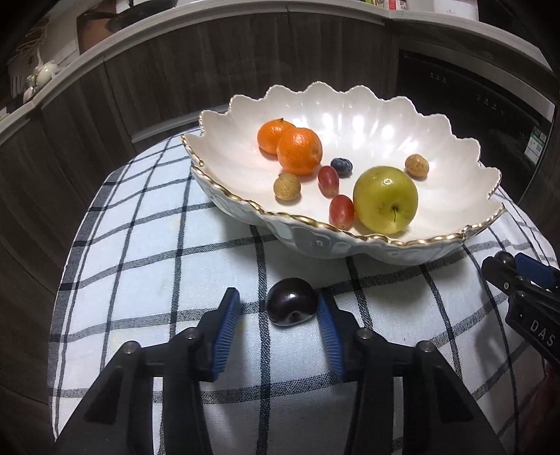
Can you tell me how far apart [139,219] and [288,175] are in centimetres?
15.1

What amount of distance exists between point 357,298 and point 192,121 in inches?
28.14

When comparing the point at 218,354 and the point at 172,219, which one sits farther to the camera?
the point at 172,219

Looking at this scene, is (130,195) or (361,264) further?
(130,195)

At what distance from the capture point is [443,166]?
6.72 inches

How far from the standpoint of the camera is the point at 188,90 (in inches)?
20.28

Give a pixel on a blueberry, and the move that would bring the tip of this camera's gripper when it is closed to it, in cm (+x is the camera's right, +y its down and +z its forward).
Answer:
(341, 166), offset (5.9, -10.1, 5.4)

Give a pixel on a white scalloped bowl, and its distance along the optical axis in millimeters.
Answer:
(315, 241), 84 millimeters

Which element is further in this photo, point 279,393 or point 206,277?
point 206,277

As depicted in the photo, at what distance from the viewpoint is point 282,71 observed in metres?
0.53

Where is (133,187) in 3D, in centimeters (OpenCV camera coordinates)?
(-18.4, -6.5, 22.4)

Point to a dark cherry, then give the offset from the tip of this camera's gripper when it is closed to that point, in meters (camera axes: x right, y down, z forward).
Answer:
(291,302), offset (0.007, -0.002, -0.023)

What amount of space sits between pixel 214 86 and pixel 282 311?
2.271 feet

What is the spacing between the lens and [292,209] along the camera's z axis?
0.552 feet

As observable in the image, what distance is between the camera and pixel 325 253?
9.6cm

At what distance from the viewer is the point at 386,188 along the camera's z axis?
0.12m

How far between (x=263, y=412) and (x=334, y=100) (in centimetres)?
33.5

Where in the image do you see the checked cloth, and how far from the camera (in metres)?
(157, 245), 0.162 metres

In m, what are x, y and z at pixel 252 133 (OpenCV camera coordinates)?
(-0.029, -0.121, 0.225)

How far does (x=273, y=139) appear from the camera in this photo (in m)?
0.20

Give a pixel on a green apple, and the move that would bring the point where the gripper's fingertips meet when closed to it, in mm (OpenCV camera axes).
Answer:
[385,199], offset (67, -59, -10)

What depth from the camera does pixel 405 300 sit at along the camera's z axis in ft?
0.39
